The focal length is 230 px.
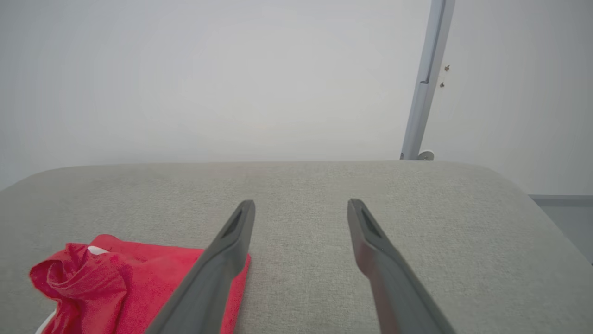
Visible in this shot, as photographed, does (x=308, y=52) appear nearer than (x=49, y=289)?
No

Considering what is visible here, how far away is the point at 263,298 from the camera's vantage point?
0.233 m

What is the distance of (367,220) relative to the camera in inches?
3.59

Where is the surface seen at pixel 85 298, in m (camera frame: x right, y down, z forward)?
(-0.187, 0.118, 0.192)

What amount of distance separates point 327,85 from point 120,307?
1.767 ft

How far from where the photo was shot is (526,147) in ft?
2.109

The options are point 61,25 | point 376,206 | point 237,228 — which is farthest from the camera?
point 61,25

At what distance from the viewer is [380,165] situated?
0.415 m

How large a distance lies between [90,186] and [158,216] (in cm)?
22.4

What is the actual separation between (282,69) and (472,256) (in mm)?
497

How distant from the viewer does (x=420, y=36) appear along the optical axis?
49.1 centimetres

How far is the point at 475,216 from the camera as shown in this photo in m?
0.303

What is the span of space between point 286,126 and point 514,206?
0.487 metres

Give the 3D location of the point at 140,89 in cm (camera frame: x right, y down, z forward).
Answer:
(-40.0, -19.6, 57.4)

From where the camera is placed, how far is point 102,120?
24.61 inches

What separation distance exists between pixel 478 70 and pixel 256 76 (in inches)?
21.45

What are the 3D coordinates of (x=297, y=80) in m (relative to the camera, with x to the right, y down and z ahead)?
(0.004, -0.209, 0.553)

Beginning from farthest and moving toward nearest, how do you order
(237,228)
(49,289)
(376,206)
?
(376,206), (49,289), (237,228)

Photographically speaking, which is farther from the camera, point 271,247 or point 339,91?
point 339,91

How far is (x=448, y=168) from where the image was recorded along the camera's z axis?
40.0 cm

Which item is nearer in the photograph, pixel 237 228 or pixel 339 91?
pixel 237 228

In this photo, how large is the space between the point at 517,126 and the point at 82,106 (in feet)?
3.967

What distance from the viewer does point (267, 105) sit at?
1.934ft
